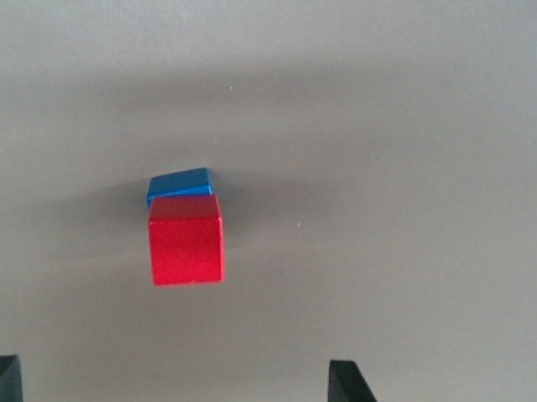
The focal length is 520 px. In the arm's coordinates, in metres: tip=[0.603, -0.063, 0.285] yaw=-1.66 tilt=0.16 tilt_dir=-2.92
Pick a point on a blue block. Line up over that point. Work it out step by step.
Blue block: pixel (181, 185)
Going straight down, the gripper lands at: (180, 162)
Gap right in the image ≈ 0.000 m
Gap up in the image ≈ -0.010 m
Image right, in the arm's axes = (cos(yaw), sin(yaw)) = (cos(-1.66), sin(-1.66)) = (-0.089, -0.996)
Image up, in the arm's axes = (-sin(yaw), cos(yaw)) = (0.996, -0.089)
Move = gap right × image right + gap up × image up = 0.000 × (-0.089, -0.996) + (-0.010) × (0.996, -0.089) = (-0.010, 0.001) m
New position = tip + move = (0.603, -0.063) + (-0.010, 0.001) = (0.593, -0.062) m
Distance to move = √((-0.010)² + 0.001²) = 0.010 m
Lined up before moving (within 0.02 m)? 0.010 < 0.02, so yes
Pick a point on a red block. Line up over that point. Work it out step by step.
Red block: pixel (184, 238)
Going straight down, the gripper lands at: (180, 162)
Gap right in the image ≈ 0.002 m
Gap up in the image ≈ -0.029 m
Image right, in the arm's axes = (cos(yaw), sin(yaw)) = (cos(-1.66), sin(-1.66)) = (-0.089, -0.996)
Image up, in the arm's axes = (-sin(yaw), cos(yaw)) = (0.996, -0.089)
Move = gap right × image right + gap up × image up = 0.002 × (-0.089, -0.996) + (-0.029) × (0.996, -0.089) = (-0.029, 0.001) m
New position = tip + move = (0.603, -0.063) + (-0.029, 0.001) = (0.574, -0.062) m
Distance to move = √((-0.029)² + 0.001²) = 0.029 m
Lined up before moving (within 0.02 m)? 0.029 ≥ 0.02, so no
